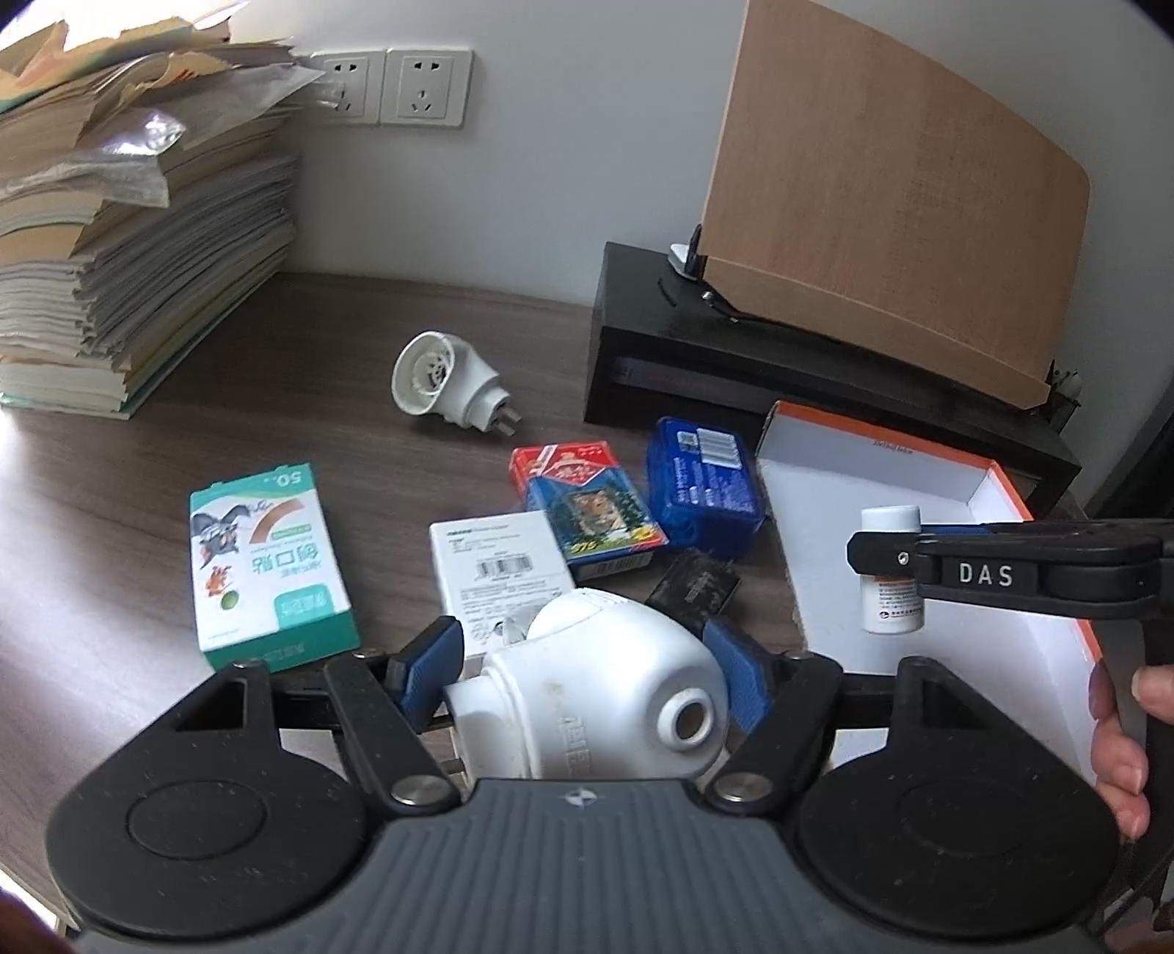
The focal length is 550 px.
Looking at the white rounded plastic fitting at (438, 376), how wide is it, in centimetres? About 5.1 centimetres
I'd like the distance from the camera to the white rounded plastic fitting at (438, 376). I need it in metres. About 0.323 metres
